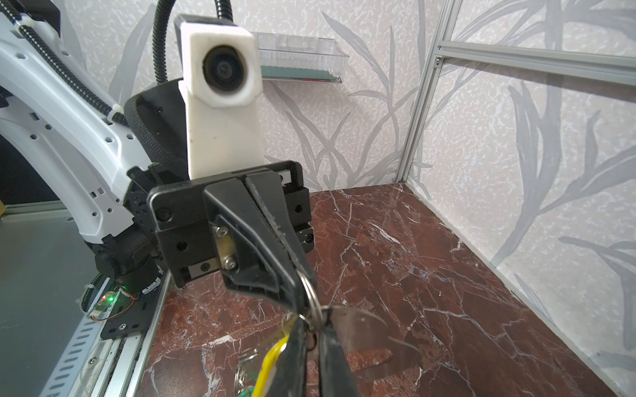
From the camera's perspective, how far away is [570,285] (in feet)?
1.367

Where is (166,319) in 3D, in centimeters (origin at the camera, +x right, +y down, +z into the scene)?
(-26.3, 20.4, 41.1)

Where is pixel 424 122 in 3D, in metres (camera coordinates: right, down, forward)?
(0.373, -0.238, 0.729)

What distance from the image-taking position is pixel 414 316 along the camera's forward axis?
0.428m

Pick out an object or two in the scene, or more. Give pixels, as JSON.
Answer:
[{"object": "split ring", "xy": [311, 304]}, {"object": "yellow key", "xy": [272, 359]}]

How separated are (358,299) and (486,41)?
24.42 inches

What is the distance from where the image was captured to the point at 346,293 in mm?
459

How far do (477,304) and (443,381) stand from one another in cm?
17.9

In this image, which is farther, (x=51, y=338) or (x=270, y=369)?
(x=51, y=338)

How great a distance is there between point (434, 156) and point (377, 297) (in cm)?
47.8

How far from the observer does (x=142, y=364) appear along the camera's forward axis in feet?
1.162

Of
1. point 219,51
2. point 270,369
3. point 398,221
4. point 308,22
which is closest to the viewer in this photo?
point 219,51

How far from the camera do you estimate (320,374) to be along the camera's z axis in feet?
0.226

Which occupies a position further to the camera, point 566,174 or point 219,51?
point 566,174

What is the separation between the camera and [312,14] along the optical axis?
1.787ft

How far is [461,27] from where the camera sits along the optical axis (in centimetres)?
57.2

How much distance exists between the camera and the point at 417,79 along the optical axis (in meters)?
0.684

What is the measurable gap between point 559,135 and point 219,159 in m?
0.593
